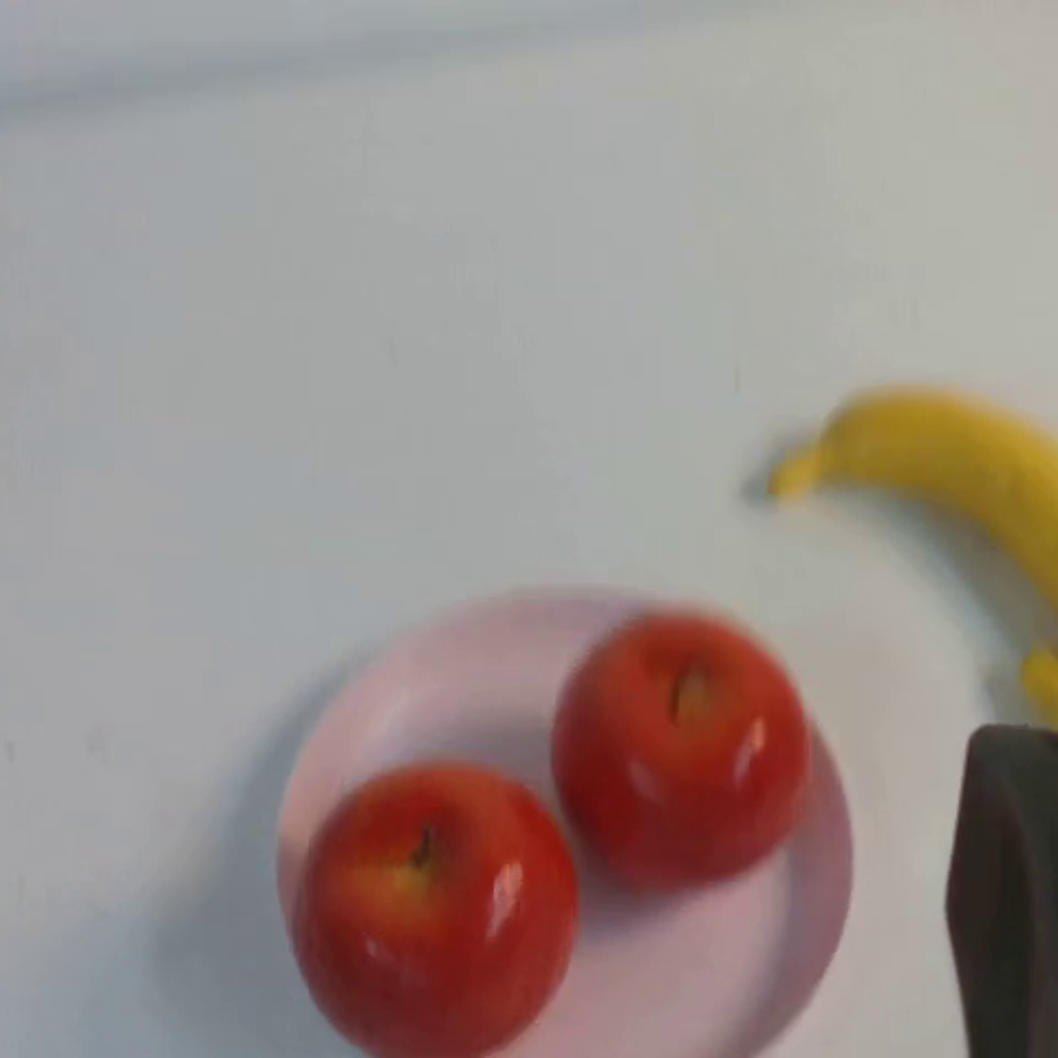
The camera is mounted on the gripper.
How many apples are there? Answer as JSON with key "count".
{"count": 2}

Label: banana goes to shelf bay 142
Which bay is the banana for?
Bay 142

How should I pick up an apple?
Grip it gently around its sides and lift straight up, so it doesn't bruise or knock the other one.

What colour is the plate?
Pale pink

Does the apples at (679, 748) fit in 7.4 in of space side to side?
Yes

